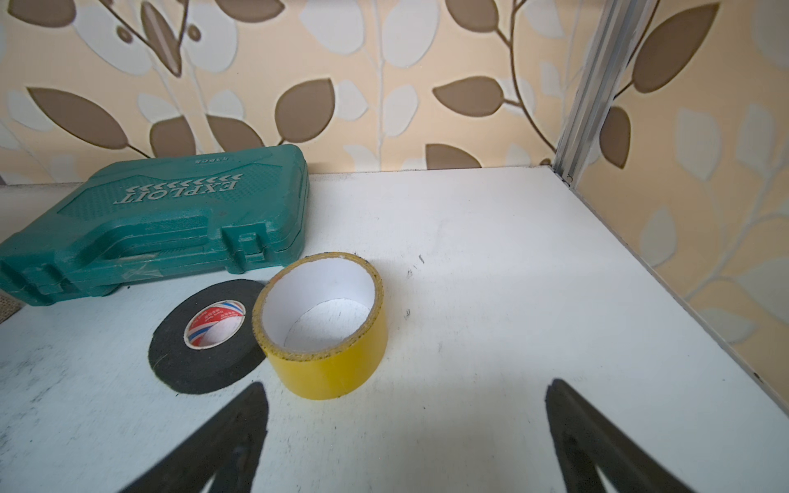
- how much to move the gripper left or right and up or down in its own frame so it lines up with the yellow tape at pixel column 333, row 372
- Left: 44 millimetres; down: 61 millimetres.
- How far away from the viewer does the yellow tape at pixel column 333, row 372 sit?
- 177 millimetres.
